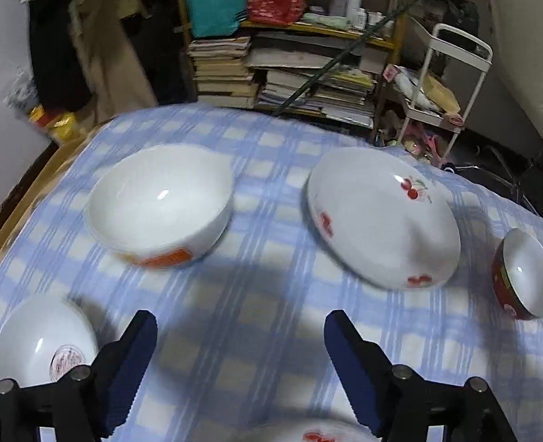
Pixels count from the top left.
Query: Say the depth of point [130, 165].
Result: 259 millimetres
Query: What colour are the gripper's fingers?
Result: The gripper's fingers are black.
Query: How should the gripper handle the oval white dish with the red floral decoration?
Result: It should grasp the dish gently by its rim and keep it level, as it may be breakable.
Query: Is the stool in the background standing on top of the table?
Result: No, it is not.
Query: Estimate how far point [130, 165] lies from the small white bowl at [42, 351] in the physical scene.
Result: 205 millimetres
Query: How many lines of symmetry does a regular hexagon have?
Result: A regular hexagon has six lines of symmetry.
